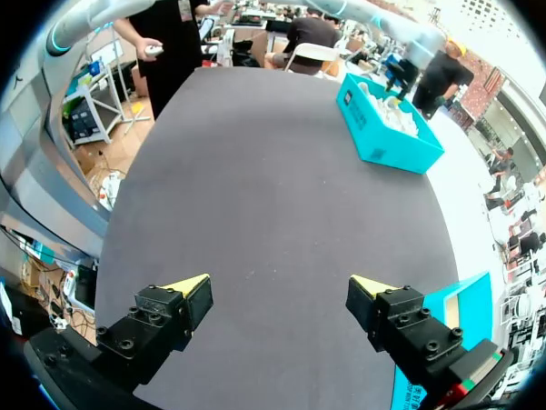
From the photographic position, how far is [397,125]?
54.1cm

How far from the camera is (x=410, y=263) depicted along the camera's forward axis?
1.211 feet

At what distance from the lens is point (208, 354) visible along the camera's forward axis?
23.9cm

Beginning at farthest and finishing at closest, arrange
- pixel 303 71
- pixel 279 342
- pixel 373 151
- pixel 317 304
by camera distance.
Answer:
pixel 303 71
pixel 373 151
pixel 317 304
pixel 279 342

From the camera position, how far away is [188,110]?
53.2 cm

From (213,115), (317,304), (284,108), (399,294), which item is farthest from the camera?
(284,108)

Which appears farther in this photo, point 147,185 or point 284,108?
point 284,108

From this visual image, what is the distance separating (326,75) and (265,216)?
2.655 metres

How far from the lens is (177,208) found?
365 millimetres

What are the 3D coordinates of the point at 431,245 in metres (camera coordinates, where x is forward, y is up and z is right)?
(0.402, -0.116, 0.458)

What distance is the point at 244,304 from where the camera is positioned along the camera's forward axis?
0.970 feet

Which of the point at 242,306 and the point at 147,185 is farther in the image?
the point at 147,185

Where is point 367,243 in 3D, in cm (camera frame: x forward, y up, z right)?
(38.3, -8.5, 21.0)

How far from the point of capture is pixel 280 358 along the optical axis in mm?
251

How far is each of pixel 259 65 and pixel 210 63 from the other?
0.657 metres

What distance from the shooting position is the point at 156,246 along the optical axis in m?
0.318

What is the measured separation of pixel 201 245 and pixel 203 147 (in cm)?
25.5

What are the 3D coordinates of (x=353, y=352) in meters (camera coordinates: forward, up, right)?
(0.262, -0.283, 0.153)

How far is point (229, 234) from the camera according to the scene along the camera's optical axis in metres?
0.355

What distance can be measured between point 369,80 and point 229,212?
2.395 feet

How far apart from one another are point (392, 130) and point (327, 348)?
521mm

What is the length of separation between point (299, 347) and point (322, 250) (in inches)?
7.67
